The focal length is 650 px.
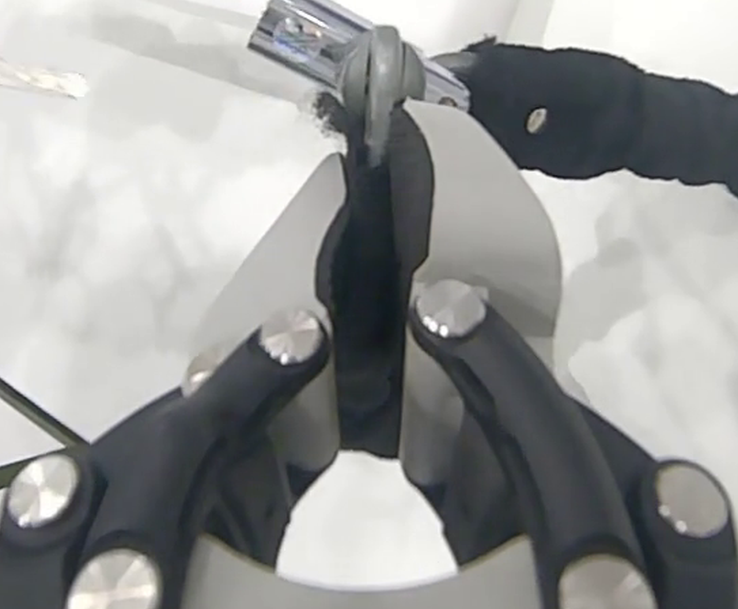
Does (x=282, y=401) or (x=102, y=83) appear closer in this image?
(x=282, y=401)

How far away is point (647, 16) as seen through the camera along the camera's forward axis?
20.8cm

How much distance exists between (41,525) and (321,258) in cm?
4.9

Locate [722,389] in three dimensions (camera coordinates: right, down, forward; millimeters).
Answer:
(112, 27, 212)

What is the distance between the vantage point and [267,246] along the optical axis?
105mm

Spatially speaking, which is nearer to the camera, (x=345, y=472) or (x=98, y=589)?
(x=98, y=589)

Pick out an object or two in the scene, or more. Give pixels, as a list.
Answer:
- cable lock (303,31)

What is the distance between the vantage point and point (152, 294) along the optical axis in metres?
0.326

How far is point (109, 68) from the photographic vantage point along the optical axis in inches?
13.14

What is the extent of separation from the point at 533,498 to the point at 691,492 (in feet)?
0.060

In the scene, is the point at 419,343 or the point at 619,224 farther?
the point at 619,224

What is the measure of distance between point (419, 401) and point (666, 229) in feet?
0.521

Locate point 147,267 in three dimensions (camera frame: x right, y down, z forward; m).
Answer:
(-0.110, -0.018, 0.327)

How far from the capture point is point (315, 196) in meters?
0.111

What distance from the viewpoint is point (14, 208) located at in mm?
378

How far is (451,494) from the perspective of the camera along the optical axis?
9.4cm

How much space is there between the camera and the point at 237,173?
0.976 ft

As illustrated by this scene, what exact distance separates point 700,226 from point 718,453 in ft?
0.234
